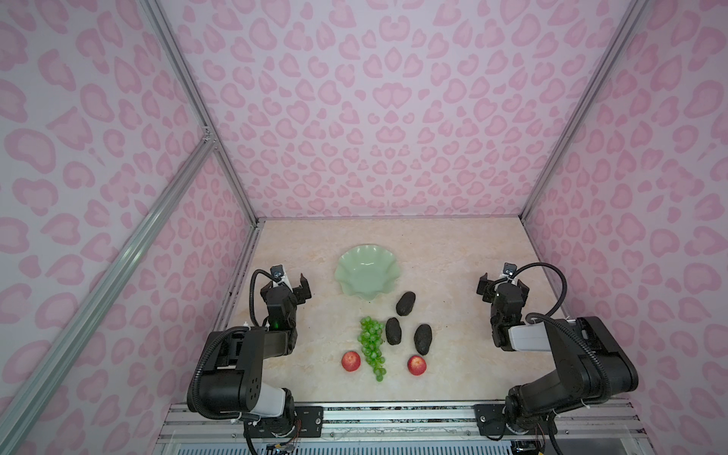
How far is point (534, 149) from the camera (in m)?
1.02
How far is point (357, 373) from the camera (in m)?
0.83
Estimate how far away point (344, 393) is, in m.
0.80
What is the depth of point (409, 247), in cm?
113.3
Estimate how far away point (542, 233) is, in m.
1.16
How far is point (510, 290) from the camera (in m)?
0.73
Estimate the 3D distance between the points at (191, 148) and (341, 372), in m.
0.82
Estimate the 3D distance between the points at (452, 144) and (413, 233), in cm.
37.2
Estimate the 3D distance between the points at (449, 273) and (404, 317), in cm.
25.8
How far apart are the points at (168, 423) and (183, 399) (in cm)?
6.8
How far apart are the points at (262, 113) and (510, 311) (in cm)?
94.7
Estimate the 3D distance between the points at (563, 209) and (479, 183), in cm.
30.8
